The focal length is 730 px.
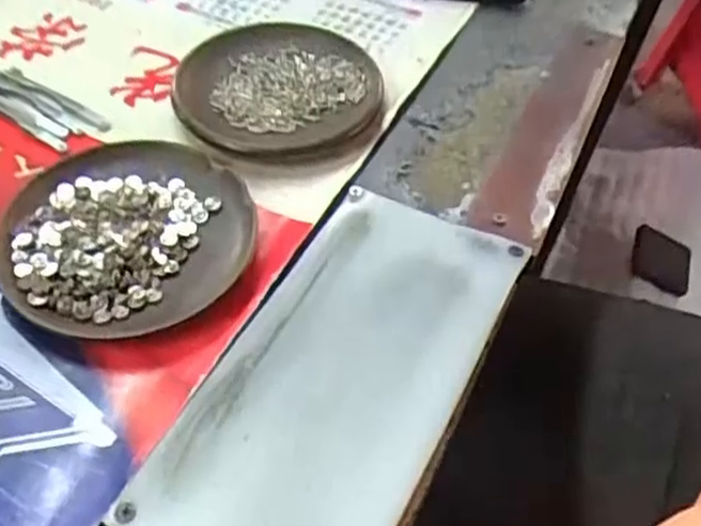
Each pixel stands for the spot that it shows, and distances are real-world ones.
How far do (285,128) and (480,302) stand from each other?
146 millimetres

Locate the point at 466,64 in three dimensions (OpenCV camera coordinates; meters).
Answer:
(0.070, -0.121, 0.450)

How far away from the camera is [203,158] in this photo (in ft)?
1.229

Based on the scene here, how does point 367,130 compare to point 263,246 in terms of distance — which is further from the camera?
point 367,130

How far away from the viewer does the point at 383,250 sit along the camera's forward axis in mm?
350

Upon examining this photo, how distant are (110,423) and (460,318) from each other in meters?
0.156

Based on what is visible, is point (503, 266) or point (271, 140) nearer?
point (503, 266)

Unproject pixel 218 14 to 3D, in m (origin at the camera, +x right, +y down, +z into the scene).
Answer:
(-0.088, -0.166, 0.490)

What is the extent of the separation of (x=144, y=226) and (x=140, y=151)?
5.2 centimetres

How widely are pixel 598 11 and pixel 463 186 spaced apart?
0.675 ft

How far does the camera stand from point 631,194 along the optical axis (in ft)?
3.802

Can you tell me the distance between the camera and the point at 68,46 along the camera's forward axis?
1.493 ft

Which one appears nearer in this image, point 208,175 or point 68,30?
point 208,175

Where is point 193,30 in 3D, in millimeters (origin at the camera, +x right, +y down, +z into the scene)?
(-103, -153, 481)

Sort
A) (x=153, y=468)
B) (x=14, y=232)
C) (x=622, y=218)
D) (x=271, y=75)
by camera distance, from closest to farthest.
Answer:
(x=153, y=468)
(x=14, y=232)
(x=271, y=75)
(x=622, y=218)

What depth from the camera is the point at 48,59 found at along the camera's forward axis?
446mm

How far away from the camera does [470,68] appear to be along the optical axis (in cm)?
44.9

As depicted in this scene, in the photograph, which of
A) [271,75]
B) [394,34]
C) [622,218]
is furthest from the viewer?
[622,218]

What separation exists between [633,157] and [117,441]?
1183 millimetres

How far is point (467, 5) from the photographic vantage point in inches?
19.81

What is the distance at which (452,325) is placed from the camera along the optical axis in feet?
1.079

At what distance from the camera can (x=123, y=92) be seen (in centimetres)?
43.0

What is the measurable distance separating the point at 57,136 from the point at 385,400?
0.235 metres
